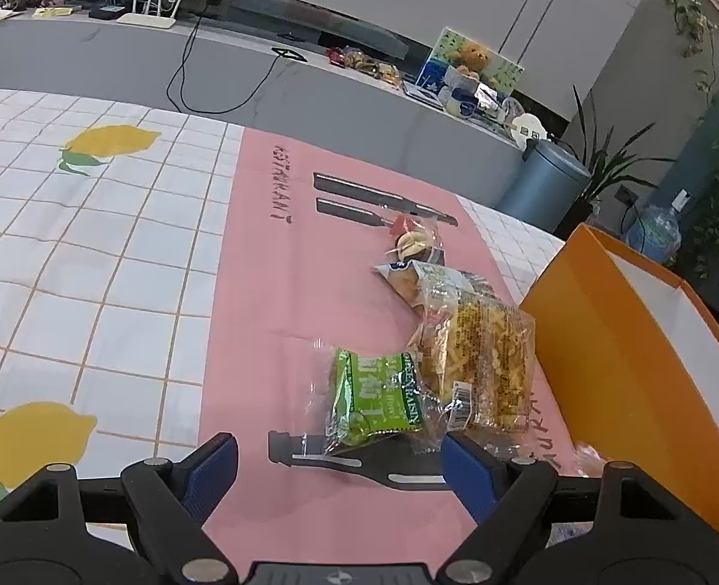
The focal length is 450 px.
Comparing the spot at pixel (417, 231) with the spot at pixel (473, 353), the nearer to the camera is the spot at pixel (473, 353).
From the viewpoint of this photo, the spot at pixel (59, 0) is 114 centimeters away.
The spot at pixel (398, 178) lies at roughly 55 centimeters from the camera.
